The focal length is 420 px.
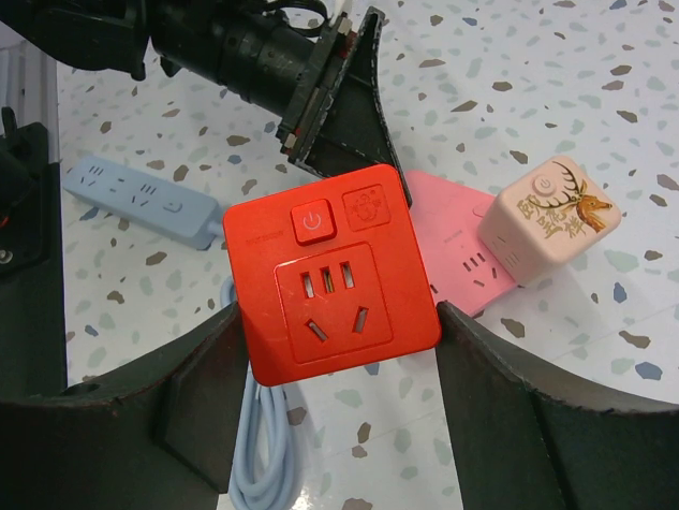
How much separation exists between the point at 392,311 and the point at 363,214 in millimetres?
31

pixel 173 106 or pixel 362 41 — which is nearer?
pixel 362 41

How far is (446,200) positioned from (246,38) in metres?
0.176

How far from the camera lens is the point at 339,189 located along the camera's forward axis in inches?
5.21

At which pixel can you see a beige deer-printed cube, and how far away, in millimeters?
[548, 217], 242 millimeters

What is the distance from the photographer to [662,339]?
0.928 feet

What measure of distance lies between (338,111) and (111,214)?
0.930 ft

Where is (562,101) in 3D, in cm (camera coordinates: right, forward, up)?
(21.2, 39.6, 14.6)

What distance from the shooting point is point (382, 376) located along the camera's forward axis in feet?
0.997

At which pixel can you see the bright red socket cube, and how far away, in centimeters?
(329,271), 12.9 centimeters

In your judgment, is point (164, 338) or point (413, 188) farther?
point (164, 338)

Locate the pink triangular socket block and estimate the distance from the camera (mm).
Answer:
(468, 244), 301 mm

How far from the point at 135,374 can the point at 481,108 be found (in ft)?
1.329

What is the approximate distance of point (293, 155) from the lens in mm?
254

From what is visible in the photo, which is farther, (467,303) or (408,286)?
(467,303)

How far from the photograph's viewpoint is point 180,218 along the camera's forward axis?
1.213 feet

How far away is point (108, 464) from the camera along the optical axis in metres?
0.061

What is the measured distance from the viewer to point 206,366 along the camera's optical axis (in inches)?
3.91

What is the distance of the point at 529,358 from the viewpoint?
0.093 metres

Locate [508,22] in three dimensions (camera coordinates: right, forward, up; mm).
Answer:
(187, 460, 256)
